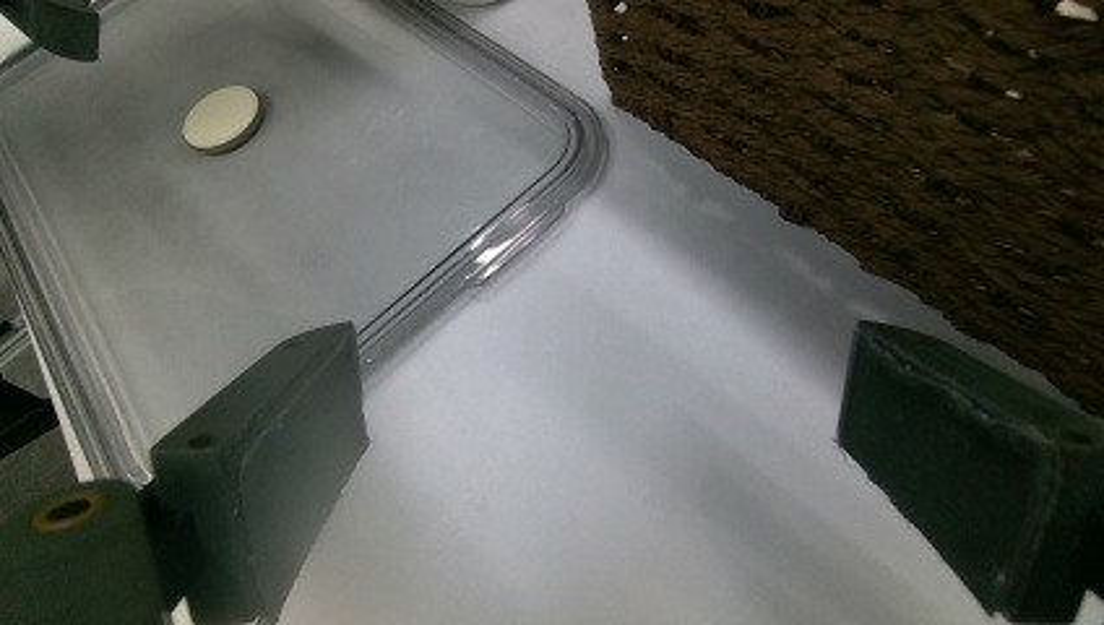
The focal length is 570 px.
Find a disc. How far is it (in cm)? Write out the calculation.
Pixel: (222, 118)
Opposite edges: (185, 139), (264, 100)
Size in pixels = sqrt((264 - 185)^2 + (139 - 100)^2) = 88 px
Real size ≈ 3.8 cm
Depth = focal length * real size / size in pixels = 570 * 3.8 / 88 = 24.6 cm
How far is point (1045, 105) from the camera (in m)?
0.095
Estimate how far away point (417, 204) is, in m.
0.205
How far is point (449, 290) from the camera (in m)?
0.185
